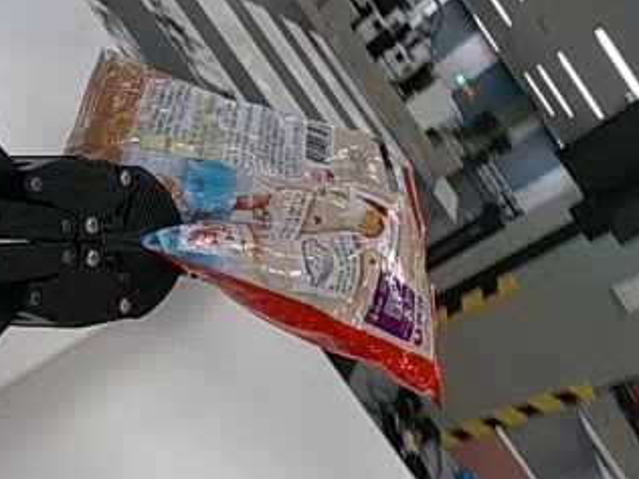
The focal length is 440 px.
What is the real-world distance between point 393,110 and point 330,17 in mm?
1708

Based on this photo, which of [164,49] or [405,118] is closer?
[164,49]

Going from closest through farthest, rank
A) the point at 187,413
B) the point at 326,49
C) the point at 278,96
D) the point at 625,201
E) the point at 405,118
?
the point at 187,413
the point at 625,201
the point at 278,96
the point at 326,49
the point at 405,118

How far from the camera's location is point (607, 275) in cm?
190.7

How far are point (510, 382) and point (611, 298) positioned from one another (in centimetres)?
61.2

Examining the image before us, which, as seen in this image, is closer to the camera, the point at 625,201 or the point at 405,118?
the point at 625,201

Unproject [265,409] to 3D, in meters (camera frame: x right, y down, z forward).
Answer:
(-0.058, 0.185, 0.476)

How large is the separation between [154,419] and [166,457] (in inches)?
1.27

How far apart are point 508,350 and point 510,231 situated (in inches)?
23.54

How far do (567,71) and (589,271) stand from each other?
6.64 m

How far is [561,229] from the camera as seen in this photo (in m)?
1.19

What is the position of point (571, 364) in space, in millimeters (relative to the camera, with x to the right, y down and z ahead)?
(1173, 585, 2042)

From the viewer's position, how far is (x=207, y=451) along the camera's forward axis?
0.39 meters

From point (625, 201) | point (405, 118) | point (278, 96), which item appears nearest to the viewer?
point (625, 201)

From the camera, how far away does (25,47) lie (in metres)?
0.42

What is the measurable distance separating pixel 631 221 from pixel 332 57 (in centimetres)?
518.2

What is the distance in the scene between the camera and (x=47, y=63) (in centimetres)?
43.8

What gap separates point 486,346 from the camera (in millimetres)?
2164

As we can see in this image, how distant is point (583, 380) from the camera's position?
6.703 feet

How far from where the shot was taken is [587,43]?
5.51 meters

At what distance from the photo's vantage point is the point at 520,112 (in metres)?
13.37

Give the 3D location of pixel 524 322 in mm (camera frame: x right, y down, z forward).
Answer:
(968, 391, 2072)

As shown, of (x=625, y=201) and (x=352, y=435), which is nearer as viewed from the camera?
(x=352, y=435)
